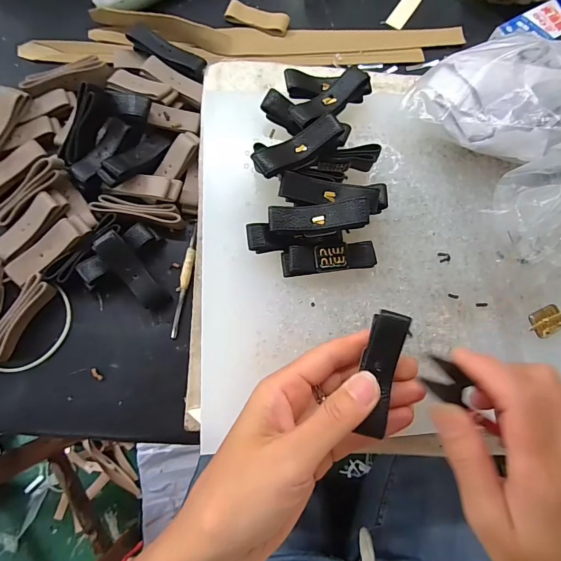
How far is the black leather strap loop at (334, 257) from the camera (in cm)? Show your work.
Endpoints: (281, 263), (375, 252)
Actual size ≈ 6.6 cm
Size in the image = √((375 - 281)² + (263 - 252)²) = 95 px
Focal length ≈ 380 px
Depth = focal length · actual size / size in the image = 380 · 6.6 / 95 = 26.4 cm
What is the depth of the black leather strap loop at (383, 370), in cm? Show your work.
Endpoints: (392, 312), (364, 436)
Actual size ≈ 6.9 cm
Size in the image = √((392 - 364)² + (436 - 312)²) = 127 px
Depth = focal length · actual size / size in the image = 380 · 6.9 / 127 = 20.6 cm
